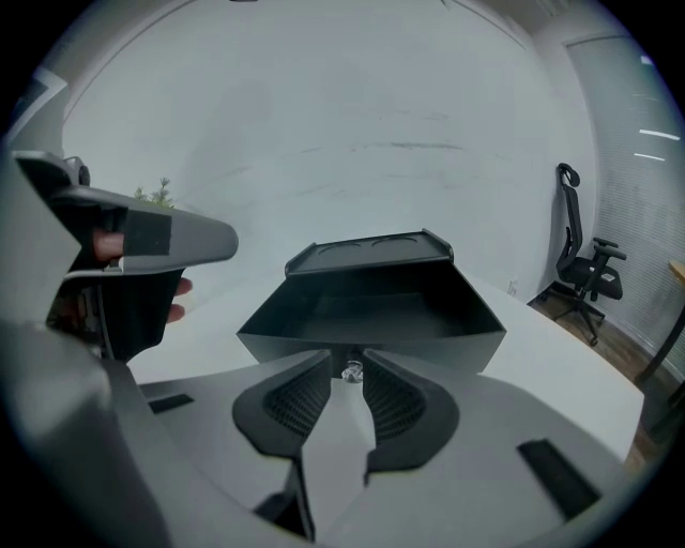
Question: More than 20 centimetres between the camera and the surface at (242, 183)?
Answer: yes

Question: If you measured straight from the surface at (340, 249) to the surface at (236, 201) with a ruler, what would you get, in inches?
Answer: Straight line: 13.0 inches.

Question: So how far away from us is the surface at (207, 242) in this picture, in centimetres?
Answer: Around 6.7 centimetres.

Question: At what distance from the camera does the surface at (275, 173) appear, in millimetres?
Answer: Depth: 361 millimetres.

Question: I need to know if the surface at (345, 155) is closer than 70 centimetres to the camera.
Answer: yes

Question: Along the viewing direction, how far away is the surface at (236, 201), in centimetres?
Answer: 36.5 centimetres or so.

